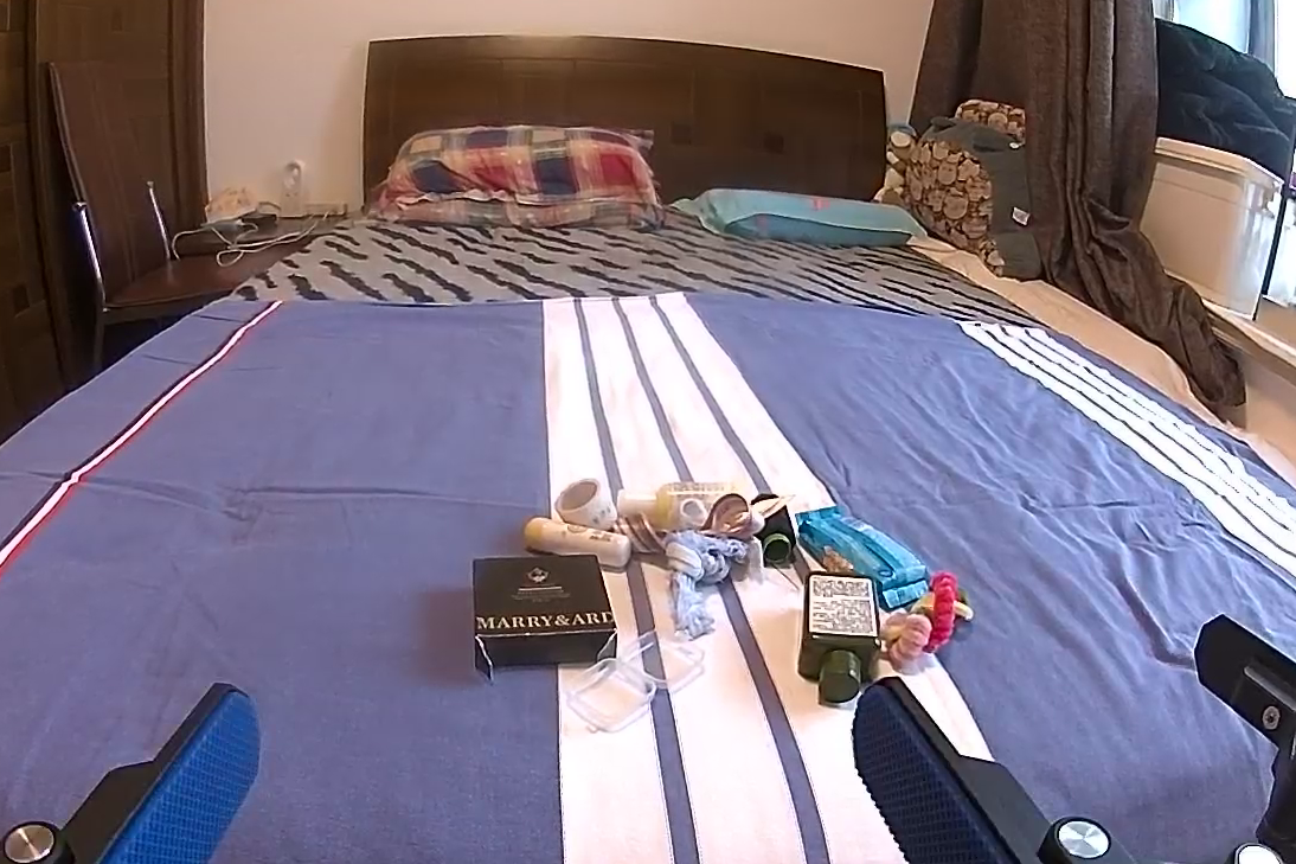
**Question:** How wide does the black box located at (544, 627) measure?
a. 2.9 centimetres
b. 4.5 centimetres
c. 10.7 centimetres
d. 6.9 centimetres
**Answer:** d.

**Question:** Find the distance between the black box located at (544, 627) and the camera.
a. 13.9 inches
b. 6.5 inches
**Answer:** a.

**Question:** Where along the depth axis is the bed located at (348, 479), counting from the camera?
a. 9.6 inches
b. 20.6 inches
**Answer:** b.

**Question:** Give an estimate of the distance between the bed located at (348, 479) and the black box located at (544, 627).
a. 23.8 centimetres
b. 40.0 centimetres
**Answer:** a.

